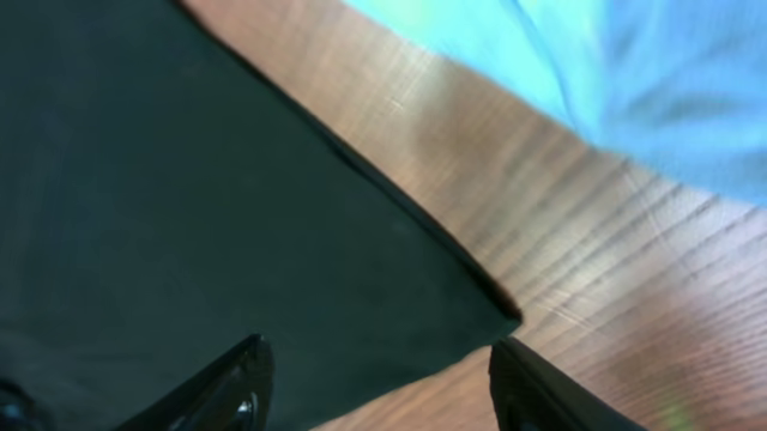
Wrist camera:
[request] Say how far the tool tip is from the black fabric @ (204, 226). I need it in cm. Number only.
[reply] 16.8
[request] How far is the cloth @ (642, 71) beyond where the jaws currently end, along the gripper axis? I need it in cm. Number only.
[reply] 4.6
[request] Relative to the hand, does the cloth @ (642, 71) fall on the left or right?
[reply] right
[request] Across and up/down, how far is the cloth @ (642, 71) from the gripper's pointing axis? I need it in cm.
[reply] right: 7.5 / up: 6.3
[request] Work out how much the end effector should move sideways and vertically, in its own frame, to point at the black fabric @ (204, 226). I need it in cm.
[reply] left: 10.3 / down: 2.9
